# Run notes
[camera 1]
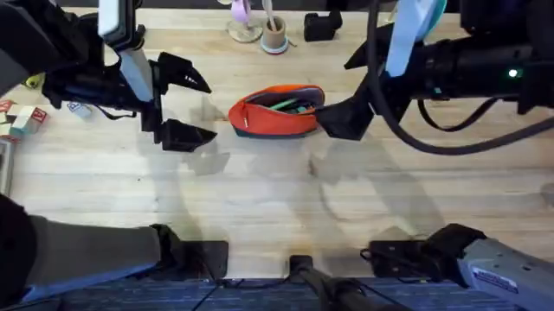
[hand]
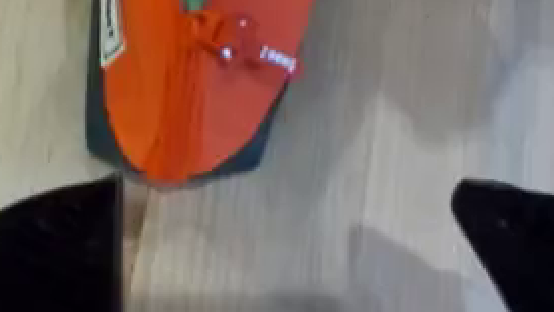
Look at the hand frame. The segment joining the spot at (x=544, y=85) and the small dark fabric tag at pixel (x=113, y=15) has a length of 19.6 cm.
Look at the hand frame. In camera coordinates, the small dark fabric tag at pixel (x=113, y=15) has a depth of 28.5 cm.
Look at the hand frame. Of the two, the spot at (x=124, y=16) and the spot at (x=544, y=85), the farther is the spot at (x=544, y=85).
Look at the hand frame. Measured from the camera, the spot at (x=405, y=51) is 35.3 cm away.
